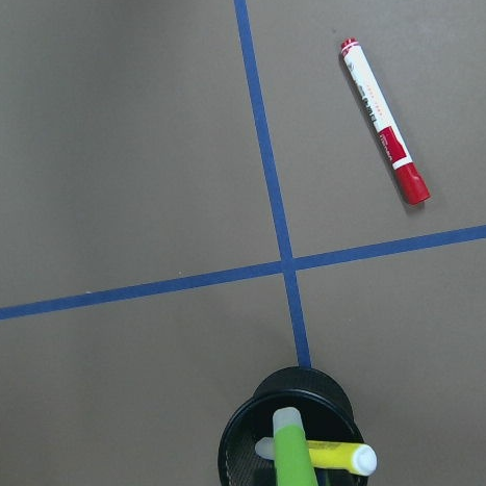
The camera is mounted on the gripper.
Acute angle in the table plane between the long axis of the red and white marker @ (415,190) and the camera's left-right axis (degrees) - 68 deg
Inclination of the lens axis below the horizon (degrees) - 79 deg
